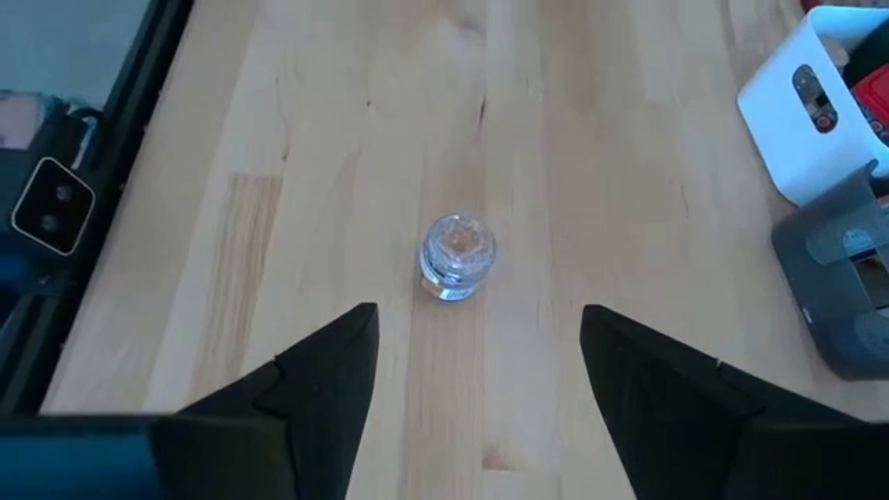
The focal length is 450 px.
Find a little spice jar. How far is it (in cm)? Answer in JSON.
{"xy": [459, 252], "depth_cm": 24.4}
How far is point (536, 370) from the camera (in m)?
0.283
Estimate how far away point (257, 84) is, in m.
0.332
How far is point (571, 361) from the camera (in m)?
0.288
